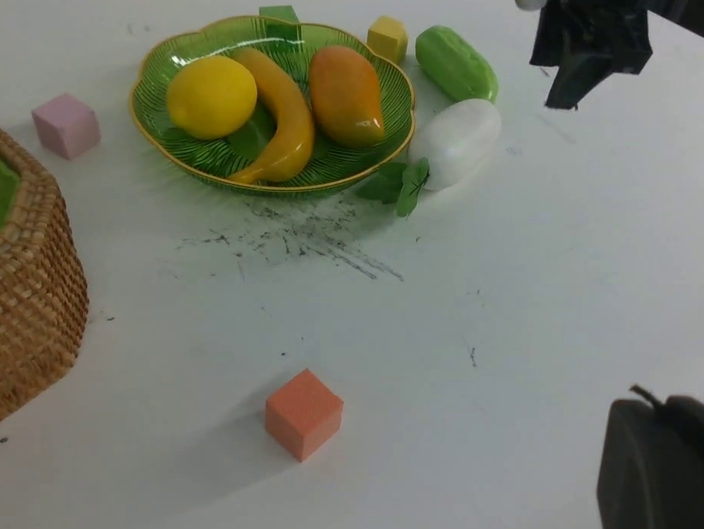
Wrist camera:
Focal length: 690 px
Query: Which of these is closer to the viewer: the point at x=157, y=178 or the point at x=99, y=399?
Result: The point at x=99, y=399
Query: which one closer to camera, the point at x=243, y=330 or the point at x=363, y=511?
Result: The point at x=363, y=511
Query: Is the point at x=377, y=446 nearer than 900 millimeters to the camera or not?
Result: Yep
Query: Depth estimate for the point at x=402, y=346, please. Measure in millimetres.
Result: 488 millimeters
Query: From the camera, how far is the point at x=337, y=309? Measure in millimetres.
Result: 502 millimeters
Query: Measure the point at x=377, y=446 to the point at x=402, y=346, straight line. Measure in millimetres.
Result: 78 millimeters
